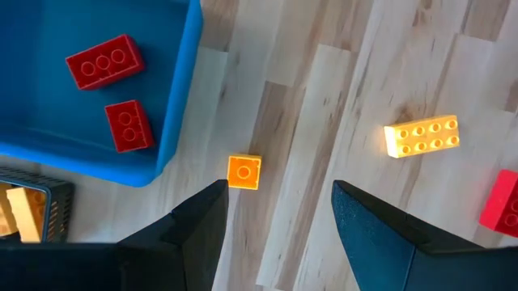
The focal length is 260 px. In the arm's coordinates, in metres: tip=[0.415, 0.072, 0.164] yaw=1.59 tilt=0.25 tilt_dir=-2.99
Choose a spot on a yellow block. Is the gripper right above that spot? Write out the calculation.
Yellow block: at (26, 198)
Where the gripper would land: (276, 149)
Offset right in the image ≈ -0.255 m
Offset up in the image ≈ -0.046 m
Image right, in the arm's axes = (cos(yaw), sin(yaw)) = (cos(1.59), sin(1.59)) = (-0.019, 1.000)
Image up, in the arm's axes = (-sin(yaw), cos(yaw)) = (-1.000, -0.019)
Move = offset right · image right + offset up · image up = -0.255 · (-0.019, 1.000) + (-0.046) · (-1.000, -0.019) = (0.051, -0.254) m
New position = tip + move = (0.415, 0.072) + (0.051, -0.254) = (0.466, -0.182) m
Length of the move = √(0.051² + (-0.254)²) = 0.259 m
Lined up (within 0.02 m)? 0.259 ≥ 0.02, so no
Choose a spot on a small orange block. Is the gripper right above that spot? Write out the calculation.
Small orange block: at (244, 174)
Where the gripper would land: (276, 149)
Offset right in the image ≈ -0.033 m
Offset up in the image ≈ -0.023 m
Image right, in the arm's axes = (cos(yaw), sin(yaw)) = (cos(1.59), sin(1.59)) = (-0.019, 1.000)
Image up, in the arm's axes = (-sin(yaw), cos(yaw)) = (-1.000, -0.019)
Move = offset right · image right + offset up · image up = -0.033 · (-0.019, 1.000) + (-0.023) · (-1.000, -0.019) = (0.024, -0.033) m
New position = tip + move = (0.415, 0.072) + (0.024, -0.033) = (0.439, 0.039) m
Length of the move = √(0.024² + (-0.033)²) = 0.041 m
Lined up (within 0.02 m)? 0.041 ≥ 0.02, so no
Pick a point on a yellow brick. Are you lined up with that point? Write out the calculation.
Yellow brick: at (425, 136)
Where the gripper would land: (276, 149)
Offset right in the image ≈ 0.149 m
Offset up in the image ≈ 0.014 m
Image right, in the arm's axes = (cos(yaw), sin(yaw)) = (cos(1.59), sin(1.59)) = (-0.019, 1.000)
Image up, in the arm's axes = (-sin(yaw), cos(yaw)) = (-1.000, -0.019)
Move = offset right · image right + offset up · image up = 0.149 · (-0.019, 1.000) + 0.014 · (-1.000, -0.019) = (-0.017, 0.149) m
New position = tip + move = (0.415, 0.072) + (-0.017, 0.149) = (0.398, 0.221) m
Length of the move = √((-0.017)² + 0.149²) = 0.150 m
Lined up (within 0.02 m)? 0.150 ≥ 0.02, so no
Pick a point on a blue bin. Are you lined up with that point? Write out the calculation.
Blue bin: at (54, 132)
Where the gripper would land: (276, 149)
Offset right in the image ≈ -0.245 m
Offset up in the image ≈ 0.021 m
Image right, in the arm's axes = (cos(yaw), sin(yaw)) = (cos(1.59), sin(1.59)) = (-0.019, 1.000)
Image up, in the arm's axes = (-sin(yaw), cos(yaw)) = (-1.000, -0.019)
Move = offset right · image right + offset up · image up = -0.245 · (-0.019, 1.000) + 0.021 · (-1.000, -0.019) = (-0.016, -0.245) m
New position = tip + move = (0.415, 0.072) + (-0.016, -0.245) = (0.399, -0.173) m
Length of the move = √((-0.016)² + (-0.245)²) = 0.246 m
Lined up (within 0.02 m)? 0.246 ≥ 0.02, so no
